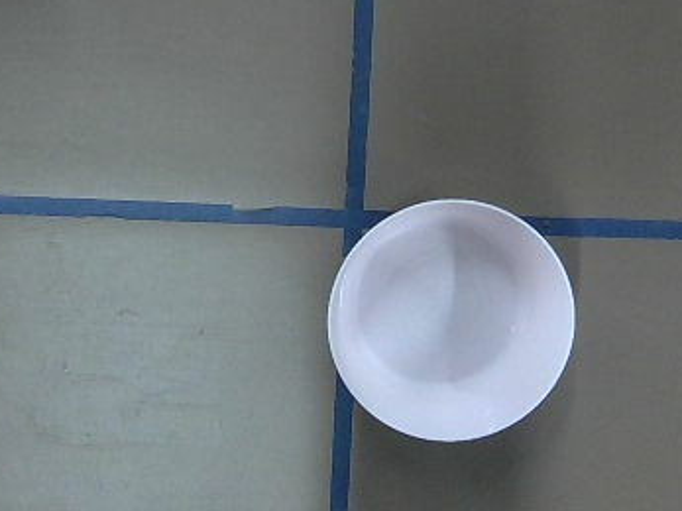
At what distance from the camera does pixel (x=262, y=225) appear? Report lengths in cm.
48.1 cm.
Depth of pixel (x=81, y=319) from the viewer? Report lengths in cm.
48.3 cm.
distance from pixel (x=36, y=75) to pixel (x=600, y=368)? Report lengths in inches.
13.3 in.
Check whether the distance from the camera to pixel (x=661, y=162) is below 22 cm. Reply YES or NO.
NO.
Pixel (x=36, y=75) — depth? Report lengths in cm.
46.5 cm.
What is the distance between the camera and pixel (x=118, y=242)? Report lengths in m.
0.479 m.
